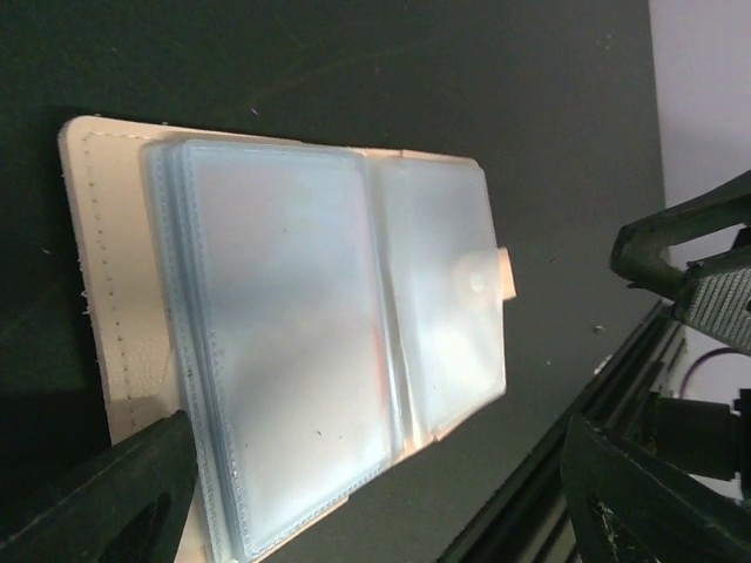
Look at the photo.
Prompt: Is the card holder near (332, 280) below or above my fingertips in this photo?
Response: Above.

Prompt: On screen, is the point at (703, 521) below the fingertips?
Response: Yes.

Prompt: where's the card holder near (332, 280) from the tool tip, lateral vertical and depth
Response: Left 1.4 centimeters, up 1.6 centimeters and forward 4.6 centimeters.

